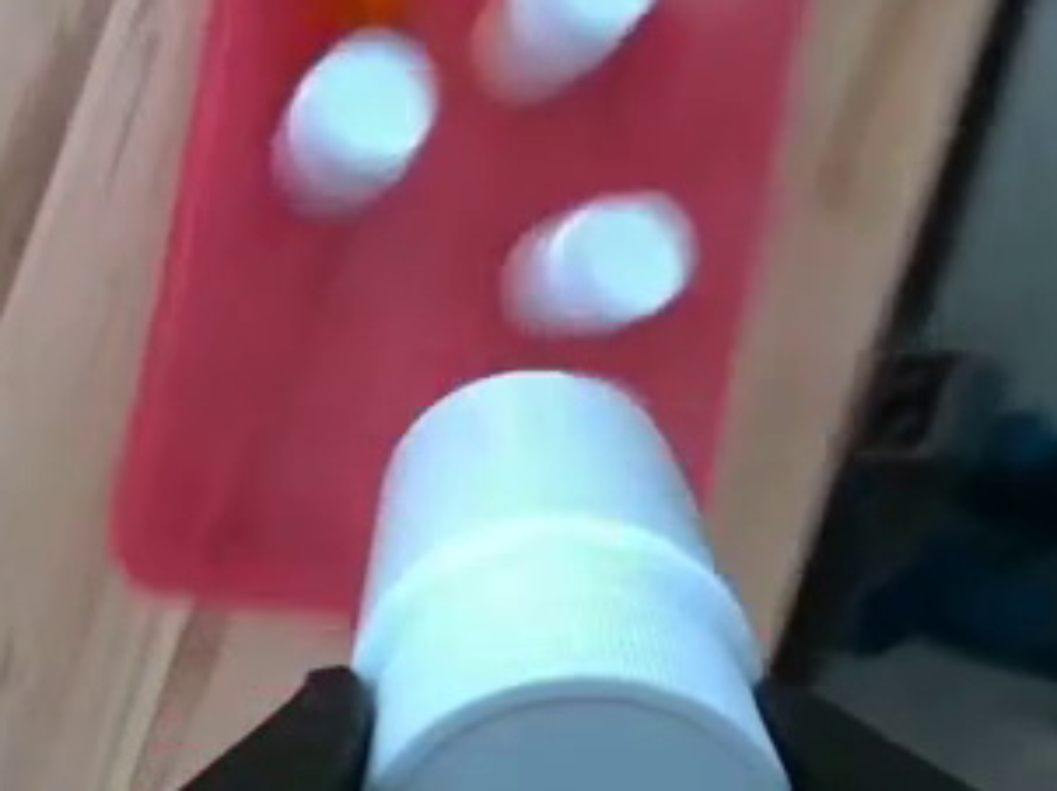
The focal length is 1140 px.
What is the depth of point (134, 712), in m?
0.396
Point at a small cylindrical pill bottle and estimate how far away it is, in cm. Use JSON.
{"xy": [575, 1], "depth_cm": 34.4}
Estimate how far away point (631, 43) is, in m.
0.424
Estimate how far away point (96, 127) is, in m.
0.374
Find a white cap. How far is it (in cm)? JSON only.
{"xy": [365, 106], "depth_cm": 32.7}
